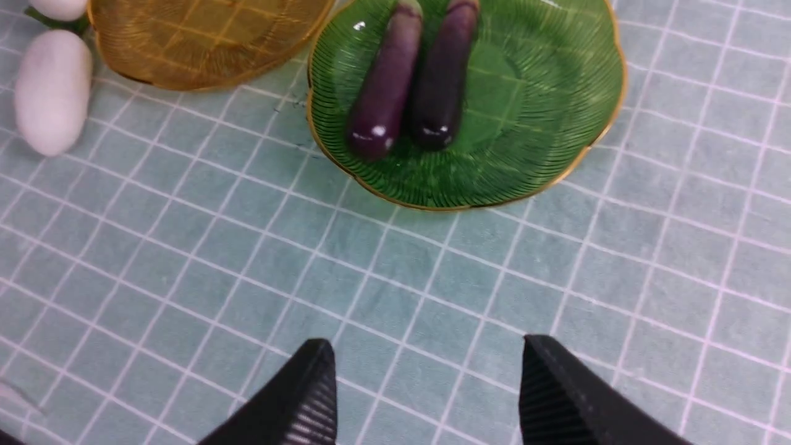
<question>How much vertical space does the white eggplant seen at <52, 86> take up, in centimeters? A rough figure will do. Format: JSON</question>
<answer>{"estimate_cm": 5}</answer>
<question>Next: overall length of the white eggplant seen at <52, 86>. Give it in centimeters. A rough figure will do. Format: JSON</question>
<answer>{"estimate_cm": 12}</answer>
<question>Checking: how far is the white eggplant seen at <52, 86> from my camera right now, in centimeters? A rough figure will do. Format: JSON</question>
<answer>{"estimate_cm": 49}</answer>
